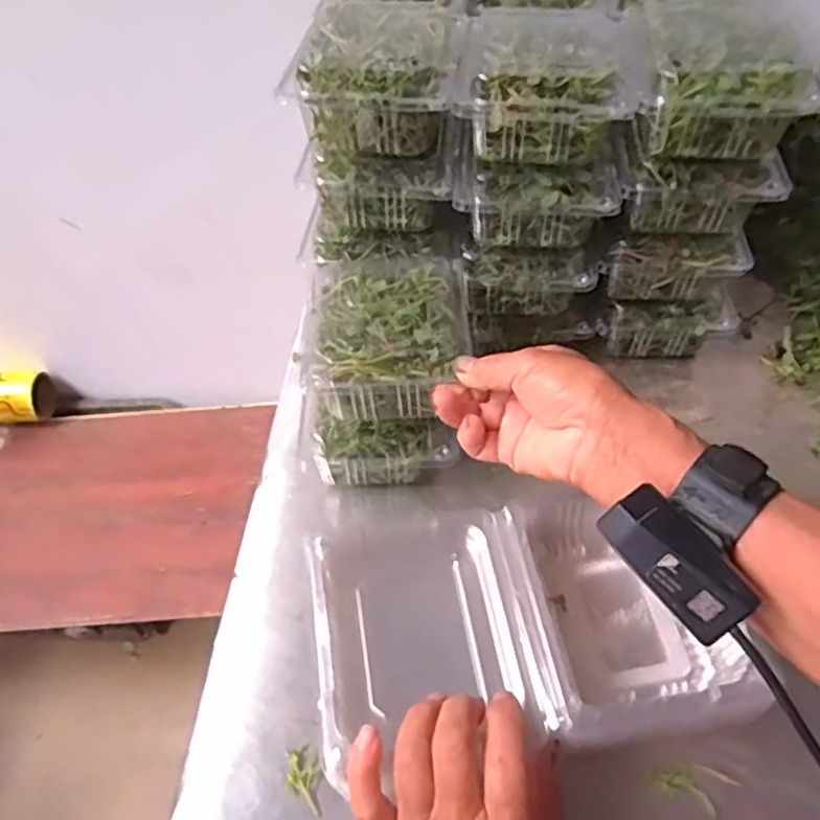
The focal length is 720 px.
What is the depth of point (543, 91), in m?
0.480
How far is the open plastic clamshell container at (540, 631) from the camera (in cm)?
40.6
